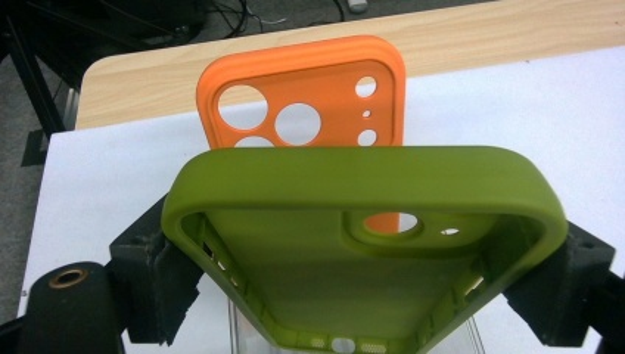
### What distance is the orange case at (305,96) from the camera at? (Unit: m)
0.110 metres.

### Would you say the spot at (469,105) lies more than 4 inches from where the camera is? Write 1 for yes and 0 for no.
1

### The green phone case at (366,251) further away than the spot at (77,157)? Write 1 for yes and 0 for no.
0

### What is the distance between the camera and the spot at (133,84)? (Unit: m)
0.301 metres.

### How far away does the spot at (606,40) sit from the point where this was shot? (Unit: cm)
30.4 centimetres.

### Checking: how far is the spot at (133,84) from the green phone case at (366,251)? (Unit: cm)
30.3 centimetres.

